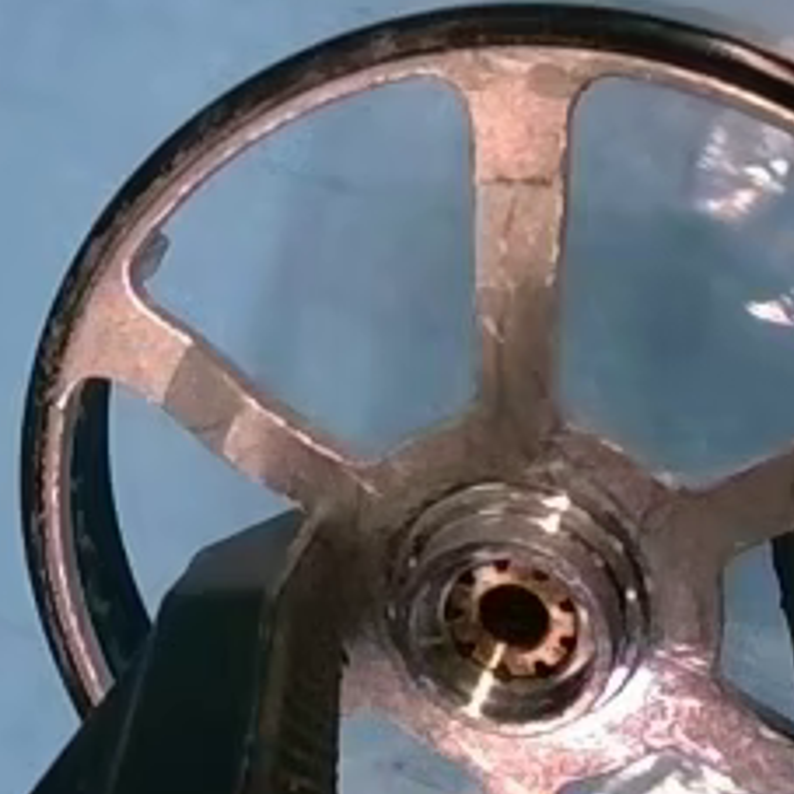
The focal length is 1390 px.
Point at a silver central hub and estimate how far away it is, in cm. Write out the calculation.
Pixel: (515, 585)
Edge pixels: (398, 596), (635, 614)
Apparent size = √((635 − 398)² + (614 − 596)²) = 238 px
Actual size ≈ 1.7 cm
Distance = focal length × actual size ÷ apparent size = 1390 × 1.7 ÷ 238 = 9.9 cm
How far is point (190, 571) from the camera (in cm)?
9.0
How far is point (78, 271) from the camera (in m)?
0.104
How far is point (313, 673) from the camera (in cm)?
8.7
